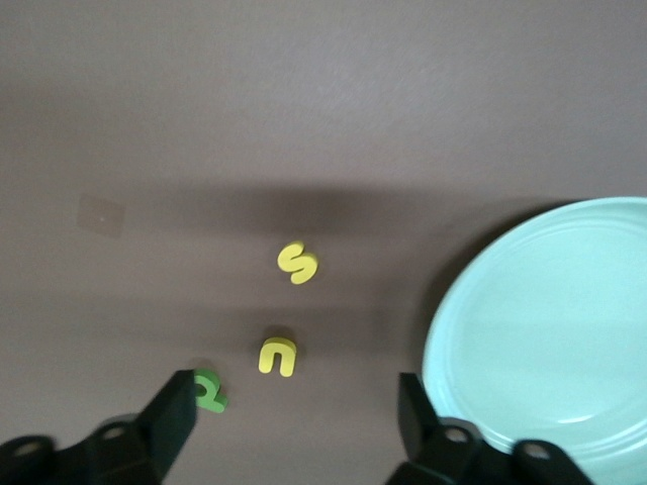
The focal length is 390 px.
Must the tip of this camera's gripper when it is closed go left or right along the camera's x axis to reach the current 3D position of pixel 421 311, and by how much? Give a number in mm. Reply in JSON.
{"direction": "right", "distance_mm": 72}

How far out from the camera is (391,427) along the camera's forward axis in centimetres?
27.4

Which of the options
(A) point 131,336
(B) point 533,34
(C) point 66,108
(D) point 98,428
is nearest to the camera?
(D) point 98,428

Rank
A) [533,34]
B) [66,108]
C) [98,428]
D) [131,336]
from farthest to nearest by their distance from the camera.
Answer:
[131,336], [66,108], [533,34], [98,428]

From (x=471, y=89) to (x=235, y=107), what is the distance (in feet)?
0.443

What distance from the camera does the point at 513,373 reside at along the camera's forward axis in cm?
25.4

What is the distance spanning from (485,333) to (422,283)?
52 mm

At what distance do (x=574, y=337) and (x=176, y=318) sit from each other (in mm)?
259

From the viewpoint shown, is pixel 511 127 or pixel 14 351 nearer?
pixel 511 127

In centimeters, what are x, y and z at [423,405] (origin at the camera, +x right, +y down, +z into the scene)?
(3.1, 5.1, 12.4)

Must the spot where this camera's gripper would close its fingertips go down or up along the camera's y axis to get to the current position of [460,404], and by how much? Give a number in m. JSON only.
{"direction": "down", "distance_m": 0.045}

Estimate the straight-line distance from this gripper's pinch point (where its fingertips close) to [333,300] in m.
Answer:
0.094

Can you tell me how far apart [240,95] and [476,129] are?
0.137 metres

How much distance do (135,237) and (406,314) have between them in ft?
0.595

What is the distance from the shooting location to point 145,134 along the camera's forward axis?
0.234m

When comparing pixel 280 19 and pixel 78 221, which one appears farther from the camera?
pixel 78 221

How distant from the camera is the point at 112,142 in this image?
0.775 feet

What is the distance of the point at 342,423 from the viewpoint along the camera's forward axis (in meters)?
0.275

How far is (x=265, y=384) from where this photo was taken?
27.2 cm

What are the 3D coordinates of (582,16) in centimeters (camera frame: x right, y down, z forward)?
(13.6, -12.1, 20.6)

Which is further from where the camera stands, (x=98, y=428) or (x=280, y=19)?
(x=280, y=19)

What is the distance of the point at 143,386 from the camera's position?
27.7 cm

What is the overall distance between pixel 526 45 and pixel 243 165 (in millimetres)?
171

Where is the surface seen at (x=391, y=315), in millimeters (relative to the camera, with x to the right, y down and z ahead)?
(42, 46, 253)

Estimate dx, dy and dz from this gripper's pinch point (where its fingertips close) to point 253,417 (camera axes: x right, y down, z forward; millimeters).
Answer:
(-41, 65, 115)

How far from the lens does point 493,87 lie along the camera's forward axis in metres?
0.217

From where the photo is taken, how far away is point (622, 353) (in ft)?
0.808
